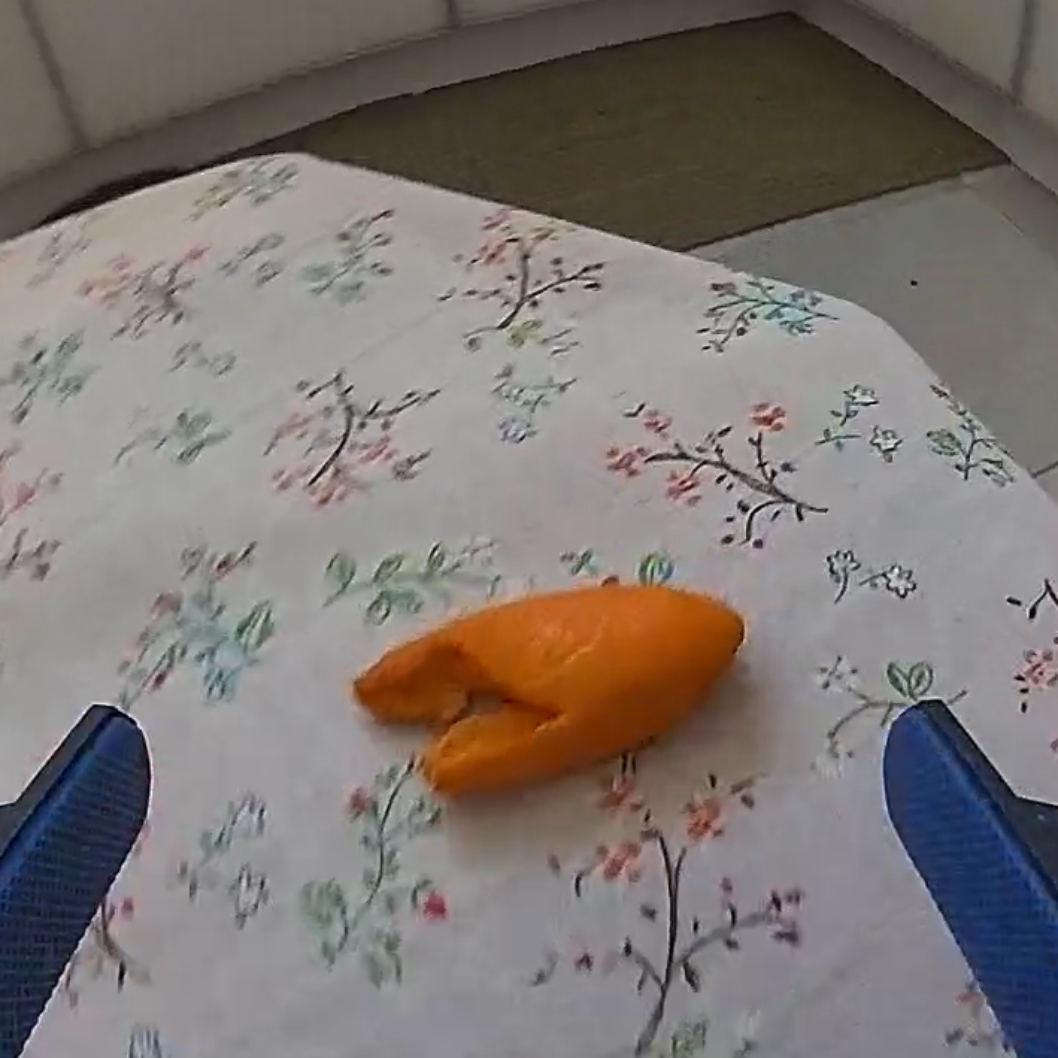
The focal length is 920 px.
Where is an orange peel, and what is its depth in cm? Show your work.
Location: (548, 684)
Endpoints: (528, 594), (584, 770)
Size in the image = √((584 - 528)² + (770 - 594)²) = 185 px
Real size ≈ 3.9 cm
Depth = focal length × real size / size in the image = 920 × 3.9 / 185 = 19.4 cm
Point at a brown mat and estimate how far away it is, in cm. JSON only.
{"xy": [675, 117], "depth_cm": 85.2}
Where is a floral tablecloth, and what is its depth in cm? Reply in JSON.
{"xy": [257, 445], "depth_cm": 25.9}
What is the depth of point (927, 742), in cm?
9.6
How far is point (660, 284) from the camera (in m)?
0.29
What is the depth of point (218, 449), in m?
0.26
